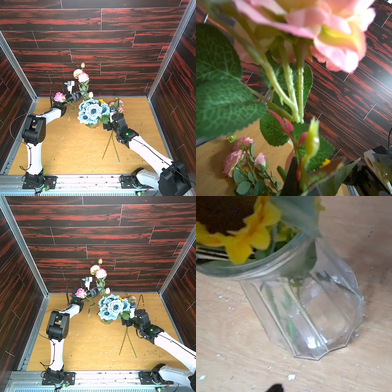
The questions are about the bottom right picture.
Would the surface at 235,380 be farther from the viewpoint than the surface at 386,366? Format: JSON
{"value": true}
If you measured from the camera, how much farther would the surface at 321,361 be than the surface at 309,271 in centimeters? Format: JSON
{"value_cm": 9}
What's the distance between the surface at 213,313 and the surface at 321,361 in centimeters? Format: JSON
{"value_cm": 16}
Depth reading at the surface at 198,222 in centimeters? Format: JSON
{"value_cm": 15}
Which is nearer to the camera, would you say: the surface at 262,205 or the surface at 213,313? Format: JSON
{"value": "surface at 262,205"}
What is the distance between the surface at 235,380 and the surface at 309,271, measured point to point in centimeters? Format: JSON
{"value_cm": 17}
